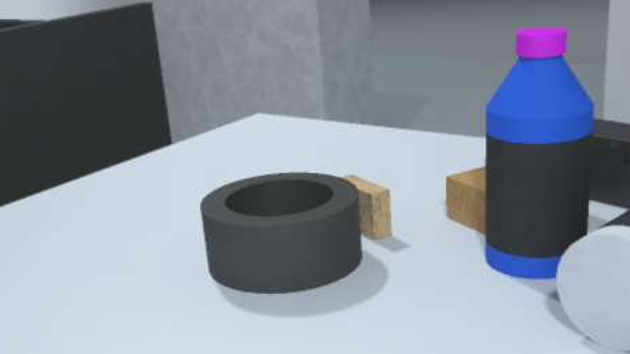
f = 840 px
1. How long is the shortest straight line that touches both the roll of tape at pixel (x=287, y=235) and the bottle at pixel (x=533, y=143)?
8.5 cm
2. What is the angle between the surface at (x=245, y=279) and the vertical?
0 deg
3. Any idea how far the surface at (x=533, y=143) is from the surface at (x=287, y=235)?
16.1 cm
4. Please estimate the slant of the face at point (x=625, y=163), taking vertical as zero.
0 deg
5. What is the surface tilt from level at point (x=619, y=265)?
90 deg
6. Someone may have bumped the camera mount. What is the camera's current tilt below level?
18 deg
